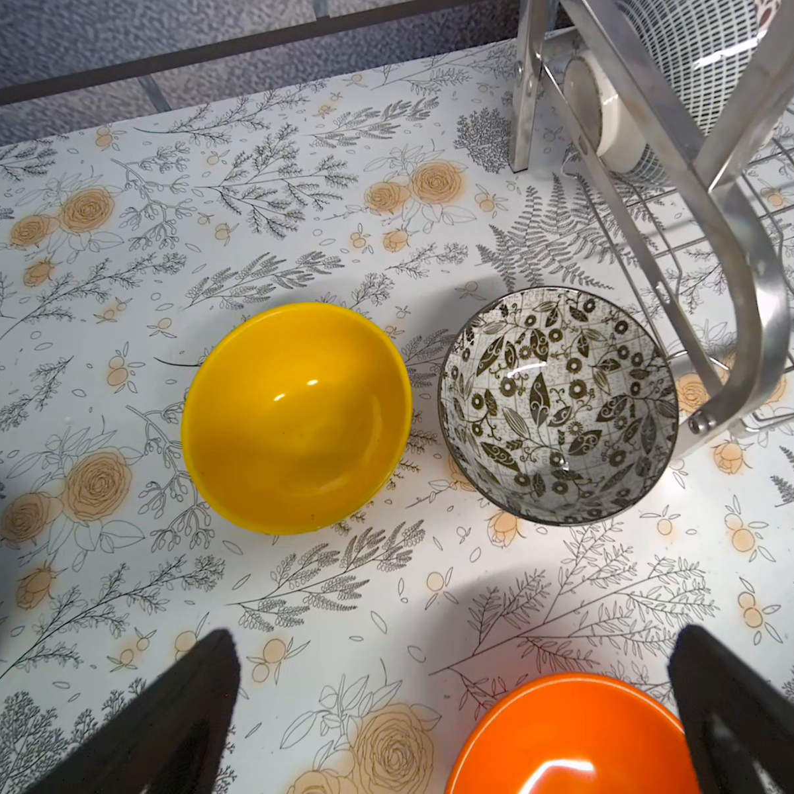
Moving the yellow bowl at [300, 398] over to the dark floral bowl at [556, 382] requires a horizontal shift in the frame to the right.
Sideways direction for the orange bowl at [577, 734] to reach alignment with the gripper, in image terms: left.
